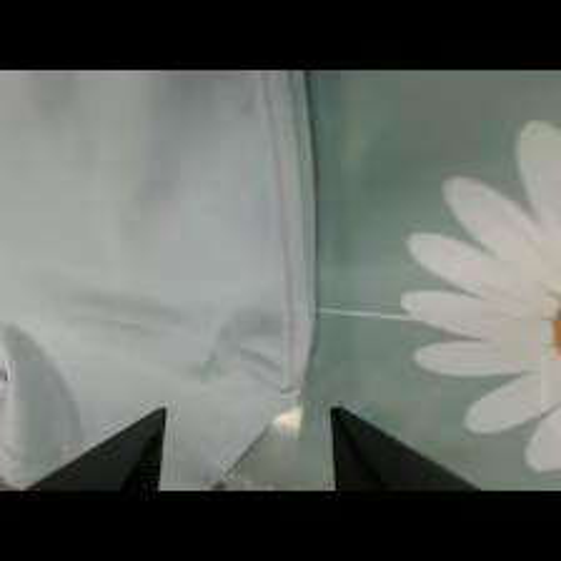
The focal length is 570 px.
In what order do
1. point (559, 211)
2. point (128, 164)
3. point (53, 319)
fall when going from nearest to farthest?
1. point (559, 211)
2. point (128, 164)
3. point (53, 319)

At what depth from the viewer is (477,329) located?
0.611 feet

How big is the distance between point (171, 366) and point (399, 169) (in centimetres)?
15.8

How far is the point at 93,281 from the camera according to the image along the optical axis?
0.879ft

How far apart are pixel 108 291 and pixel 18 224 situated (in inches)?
2.06

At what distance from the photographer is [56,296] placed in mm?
292

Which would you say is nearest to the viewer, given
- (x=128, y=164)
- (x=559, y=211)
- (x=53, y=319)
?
(x=559, y=211)

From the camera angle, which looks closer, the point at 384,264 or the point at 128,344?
the point at 384,264

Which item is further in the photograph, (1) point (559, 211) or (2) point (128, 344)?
(2) point (128, 344)

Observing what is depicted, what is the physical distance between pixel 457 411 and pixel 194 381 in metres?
0.124

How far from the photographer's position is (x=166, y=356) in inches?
11.00

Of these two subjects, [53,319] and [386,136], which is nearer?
[386,136]

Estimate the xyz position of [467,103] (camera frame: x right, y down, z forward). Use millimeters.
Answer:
(57, -53, 146)

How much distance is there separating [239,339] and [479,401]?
0.097m

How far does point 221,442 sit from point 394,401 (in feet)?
0.372

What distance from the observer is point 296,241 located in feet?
0.650

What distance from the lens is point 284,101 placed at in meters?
0.168

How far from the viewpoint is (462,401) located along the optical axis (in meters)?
0.209

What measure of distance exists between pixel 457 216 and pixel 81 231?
156mm

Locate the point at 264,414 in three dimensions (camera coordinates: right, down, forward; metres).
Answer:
(0.010, 0.049, 0.272)

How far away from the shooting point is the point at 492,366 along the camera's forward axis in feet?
0.633

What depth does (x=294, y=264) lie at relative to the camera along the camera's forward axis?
205 mm

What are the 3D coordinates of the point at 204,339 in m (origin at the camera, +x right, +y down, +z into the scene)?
(-0.017, 0.012, 0.257)
